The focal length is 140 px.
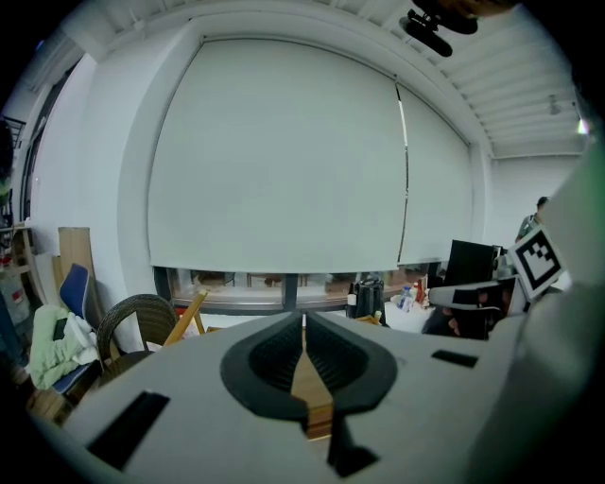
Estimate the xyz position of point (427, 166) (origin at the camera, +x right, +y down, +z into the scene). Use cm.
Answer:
(116.8, -70.8, 98.3)

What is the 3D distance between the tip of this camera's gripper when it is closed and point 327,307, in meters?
1.051

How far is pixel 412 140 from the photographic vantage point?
90.4cm

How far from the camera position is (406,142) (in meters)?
0.891

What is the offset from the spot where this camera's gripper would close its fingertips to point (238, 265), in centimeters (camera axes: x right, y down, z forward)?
(-36.1, 7.2, 64.1)

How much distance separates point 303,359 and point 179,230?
85.2cm

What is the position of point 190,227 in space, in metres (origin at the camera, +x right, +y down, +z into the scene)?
(-0.607, -0.083, 0.661)

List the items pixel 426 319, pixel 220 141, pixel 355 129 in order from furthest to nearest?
pixel 426 319 → pixel 355 129 → pixel 220 141

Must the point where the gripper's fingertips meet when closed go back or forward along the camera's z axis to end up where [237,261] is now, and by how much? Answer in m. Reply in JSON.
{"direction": "forward", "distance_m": 0.637}

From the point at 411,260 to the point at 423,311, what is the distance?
1.653 ft

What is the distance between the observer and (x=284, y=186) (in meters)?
0.743

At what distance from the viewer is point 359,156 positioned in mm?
815

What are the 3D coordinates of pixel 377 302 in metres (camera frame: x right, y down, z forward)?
(0.522, 0.419, 0.881)

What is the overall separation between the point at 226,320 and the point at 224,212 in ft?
2.299

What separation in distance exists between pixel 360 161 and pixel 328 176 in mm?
268

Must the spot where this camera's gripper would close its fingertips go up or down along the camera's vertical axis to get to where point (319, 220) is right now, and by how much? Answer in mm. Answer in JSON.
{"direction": "up", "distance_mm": 181}

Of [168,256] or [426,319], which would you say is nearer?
[168,256]

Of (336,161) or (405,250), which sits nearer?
(336,161)

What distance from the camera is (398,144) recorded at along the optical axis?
871mm

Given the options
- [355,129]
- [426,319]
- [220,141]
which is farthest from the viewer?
[426,319]

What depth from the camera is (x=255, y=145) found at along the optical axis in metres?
0.672

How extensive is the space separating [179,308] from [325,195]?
1.242m

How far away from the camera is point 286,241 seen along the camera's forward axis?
79.3 centimetres

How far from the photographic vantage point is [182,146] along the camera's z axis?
57.4 centimetres

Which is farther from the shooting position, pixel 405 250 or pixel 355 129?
pixel 405 250

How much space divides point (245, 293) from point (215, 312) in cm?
28.7

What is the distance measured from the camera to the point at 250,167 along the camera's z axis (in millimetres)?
687
